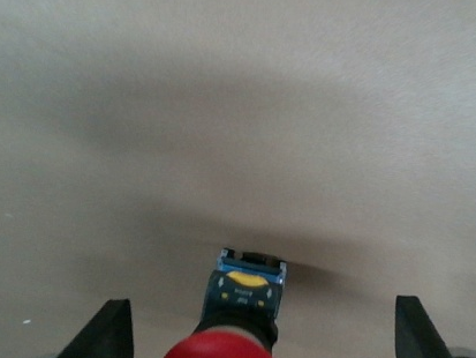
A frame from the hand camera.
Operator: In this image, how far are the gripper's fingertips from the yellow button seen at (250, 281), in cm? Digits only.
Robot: 1.1
